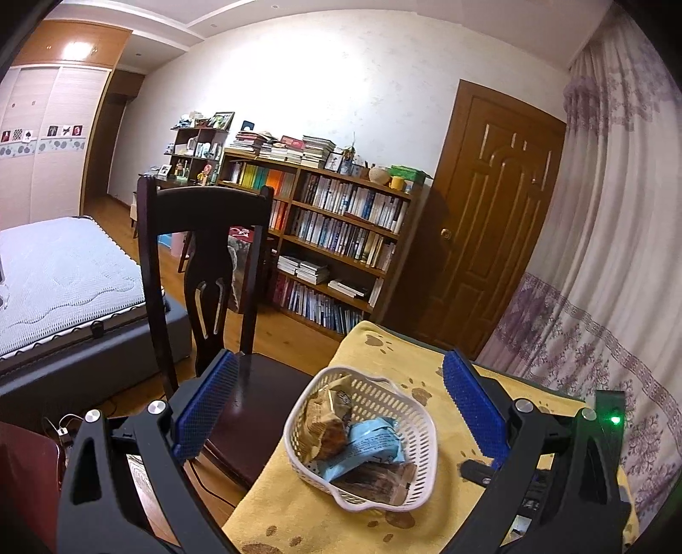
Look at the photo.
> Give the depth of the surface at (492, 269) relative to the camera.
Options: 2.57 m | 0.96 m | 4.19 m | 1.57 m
1.57 m
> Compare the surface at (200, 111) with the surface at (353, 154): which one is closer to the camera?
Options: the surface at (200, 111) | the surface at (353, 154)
the surface at (353, 154)
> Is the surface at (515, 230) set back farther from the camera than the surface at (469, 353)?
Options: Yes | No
No
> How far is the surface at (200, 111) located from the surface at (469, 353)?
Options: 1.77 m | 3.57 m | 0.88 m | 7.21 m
3.57 m
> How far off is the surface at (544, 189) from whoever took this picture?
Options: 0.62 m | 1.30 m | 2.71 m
1.30 m
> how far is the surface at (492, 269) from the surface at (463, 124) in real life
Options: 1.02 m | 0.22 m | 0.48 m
1.02 m
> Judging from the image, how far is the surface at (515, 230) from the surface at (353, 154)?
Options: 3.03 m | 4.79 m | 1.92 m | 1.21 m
1.21 m
